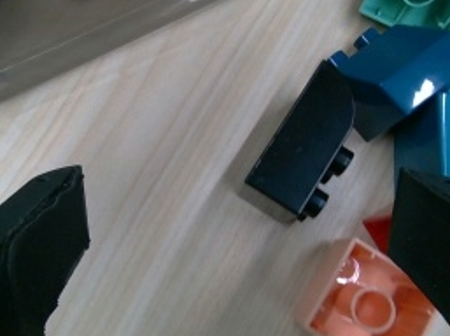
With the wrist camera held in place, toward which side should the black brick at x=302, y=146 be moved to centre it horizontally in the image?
left
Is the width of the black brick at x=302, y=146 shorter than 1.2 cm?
no
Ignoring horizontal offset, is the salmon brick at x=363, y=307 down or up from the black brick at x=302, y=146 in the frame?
down
